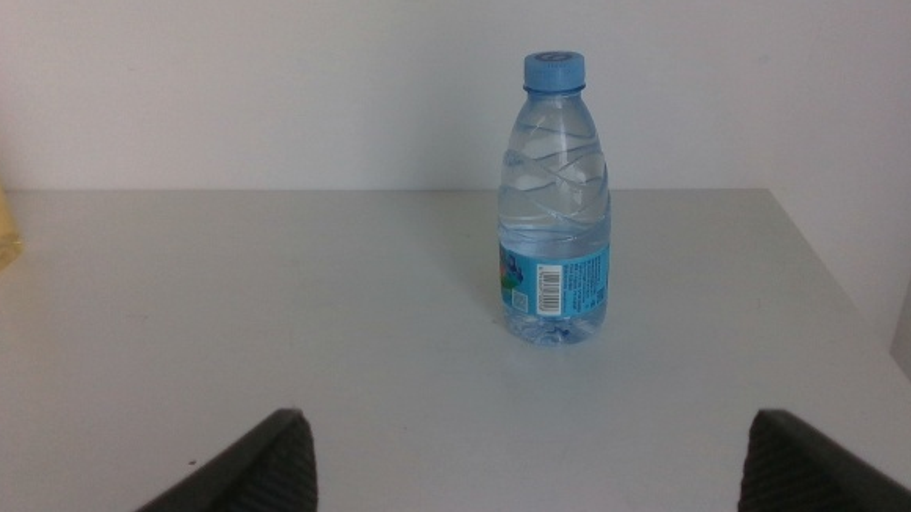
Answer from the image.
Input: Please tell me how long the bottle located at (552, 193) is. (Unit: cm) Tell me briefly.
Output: That's around 16.0 centimetres.
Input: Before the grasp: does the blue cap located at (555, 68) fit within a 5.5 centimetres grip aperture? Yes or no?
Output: Yes.
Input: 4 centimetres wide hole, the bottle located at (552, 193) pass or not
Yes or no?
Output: No.
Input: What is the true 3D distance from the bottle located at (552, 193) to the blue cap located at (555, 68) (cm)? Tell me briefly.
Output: ~6.2 centimetres
